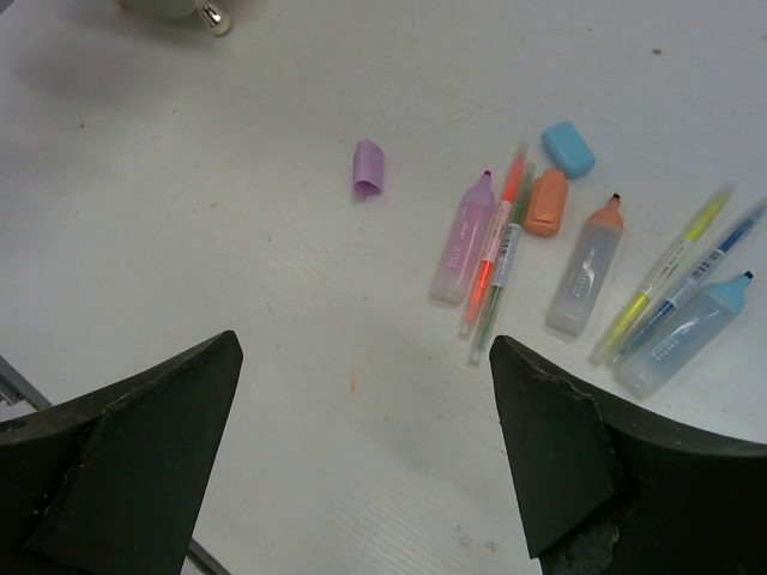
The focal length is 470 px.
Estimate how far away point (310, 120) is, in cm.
41.0
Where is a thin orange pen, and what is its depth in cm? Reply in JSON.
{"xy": [501, 216], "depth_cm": 33.1}
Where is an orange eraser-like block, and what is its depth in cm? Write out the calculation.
Position in the image: (544, 212)
Endpoints: (538, 234), (558, 170)
Apparent size = sqrt((558 - 538)^2 + (234 - 170)^2) = 67 px
Physical size ≈ 4.7 cm
Depth = focal length * physical size / apparent size = 470 * 4.7 / 67 = 33.0 cm
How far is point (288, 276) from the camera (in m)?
0.361
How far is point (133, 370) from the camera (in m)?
0.361
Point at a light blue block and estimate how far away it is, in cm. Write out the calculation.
Position in the image: (566, 146)
Endpoints: (553, 126), (584, 174)
Apparent size = sqrt((584 - 553)^2 + (174 - 126)^2) = 57 px
Physical size ≈ 4.2 cm
Depth = focal length * physical size / apparent size = 470 * 4.2 / 57 = 34.6 cm
